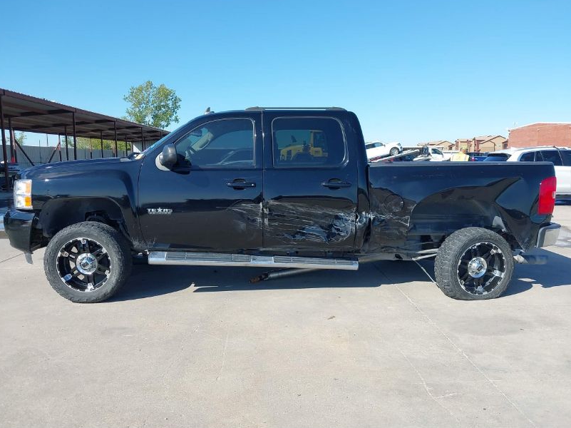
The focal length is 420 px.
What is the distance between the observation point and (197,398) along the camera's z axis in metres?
2.84

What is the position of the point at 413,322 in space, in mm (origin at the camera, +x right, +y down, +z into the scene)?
(1241, 1044, 4111)

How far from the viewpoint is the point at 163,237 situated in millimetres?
4594

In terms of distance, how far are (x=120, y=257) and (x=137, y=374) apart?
1.66 m

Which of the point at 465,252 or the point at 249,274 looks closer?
the point at 465,252

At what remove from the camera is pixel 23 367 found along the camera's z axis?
3.24m

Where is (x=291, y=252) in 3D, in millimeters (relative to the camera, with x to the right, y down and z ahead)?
(71, 424, 4721)

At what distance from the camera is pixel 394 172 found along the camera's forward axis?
453 cm

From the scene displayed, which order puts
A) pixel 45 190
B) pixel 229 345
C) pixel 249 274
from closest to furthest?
1. pixel 229 345
2. pixel 45 190
3. pixel 249 274

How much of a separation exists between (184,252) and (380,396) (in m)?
2.64

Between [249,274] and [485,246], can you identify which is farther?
[249,274]

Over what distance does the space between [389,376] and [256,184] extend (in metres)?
2.30

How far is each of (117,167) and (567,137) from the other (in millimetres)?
51154

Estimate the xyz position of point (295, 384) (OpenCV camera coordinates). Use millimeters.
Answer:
(71, 1207, 3013)

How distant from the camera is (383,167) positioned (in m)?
4.55

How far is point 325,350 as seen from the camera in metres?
3.52

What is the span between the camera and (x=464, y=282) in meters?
4.72

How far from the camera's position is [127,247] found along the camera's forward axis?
4650 mm

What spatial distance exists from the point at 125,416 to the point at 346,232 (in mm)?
2760

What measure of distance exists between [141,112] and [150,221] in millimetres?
50848

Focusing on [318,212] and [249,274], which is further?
[249,274]

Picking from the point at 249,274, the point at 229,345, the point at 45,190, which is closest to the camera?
the point at 229,345

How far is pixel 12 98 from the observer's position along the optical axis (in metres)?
15.4
